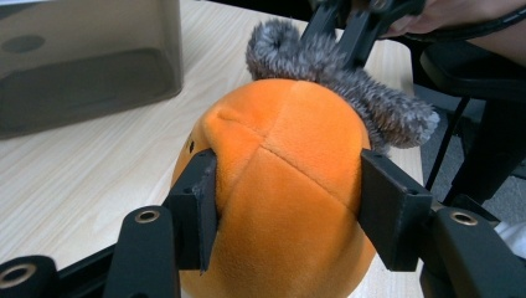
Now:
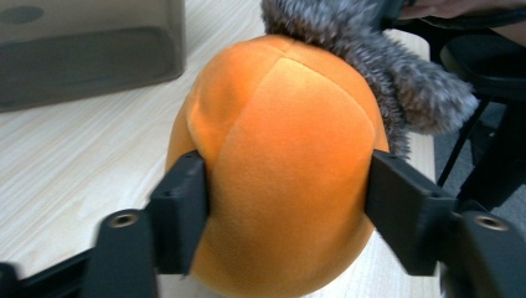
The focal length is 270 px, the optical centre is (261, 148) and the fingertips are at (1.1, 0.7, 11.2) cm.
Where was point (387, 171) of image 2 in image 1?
[372, 170]
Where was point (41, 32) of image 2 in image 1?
[46, 60]
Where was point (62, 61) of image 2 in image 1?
[68, 86]
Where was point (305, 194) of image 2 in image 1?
[305, 192]
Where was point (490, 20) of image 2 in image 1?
[461, 33]
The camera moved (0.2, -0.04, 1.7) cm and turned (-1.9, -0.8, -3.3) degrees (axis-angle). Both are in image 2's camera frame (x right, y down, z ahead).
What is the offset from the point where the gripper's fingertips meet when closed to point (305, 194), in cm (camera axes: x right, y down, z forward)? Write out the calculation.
Match in image 1: (305, 192)
Lens distortion: small, but there's too little parallax to triangulate reliably
Depth by eye ≈ 8.2 cm
Right of the camera = (x − centre x) × depth / focal length = (305 − 261) × 8.2 / 270 = 1.3 cm
Down from the camera = (y − centre y) × depth / focal length = (194 − 148) × 8.2 / 270 = 1.4 cm
Offset = (right, down, depth) − fingertips = (1.3, 1.4, 8.2) − (1.1, 0.7, 11.2) = (0.2, 0.7, -3.0) cm
Is that point where the fingertips would close? maybe
